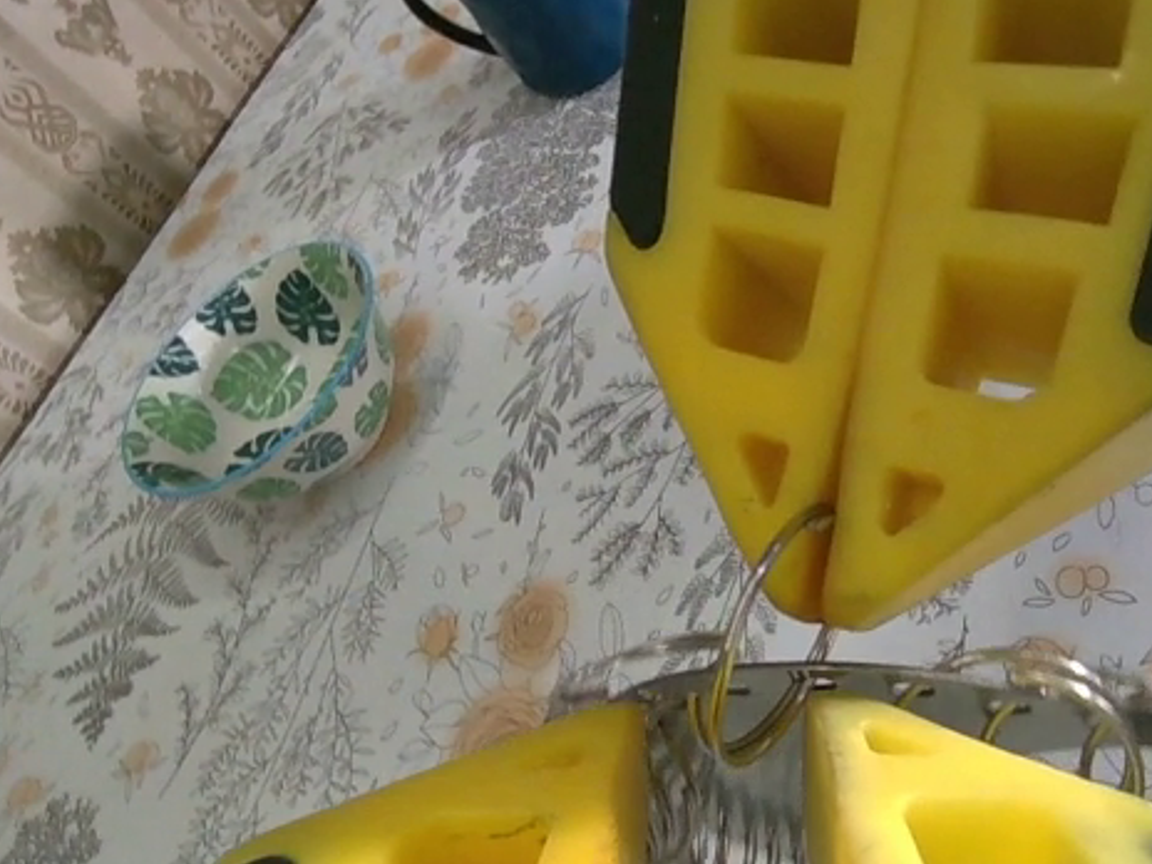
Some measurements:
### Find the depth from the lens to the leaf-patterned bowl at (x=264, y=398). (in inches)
16.9 inches

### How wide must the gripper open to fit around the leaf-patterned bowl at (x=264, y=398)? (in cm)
11.8 centimetres

